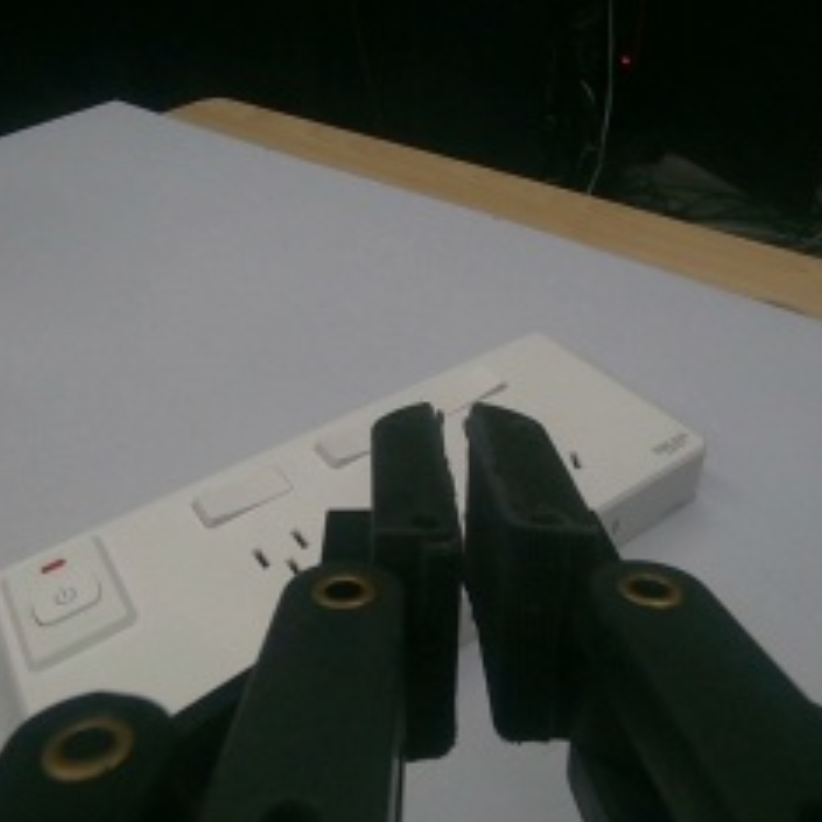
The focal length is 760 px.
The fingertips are 11.6 cm off the work surface.
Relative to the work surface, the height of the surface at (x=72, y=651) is 2.4 cm.
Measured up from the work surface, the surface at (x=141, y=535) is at 2.4 cm.
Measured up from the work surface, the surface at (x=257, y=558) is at 2.3 cm.
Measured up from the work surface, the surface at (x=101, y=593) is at 2.6 cm.
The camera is 19.2 cm above the work surface.
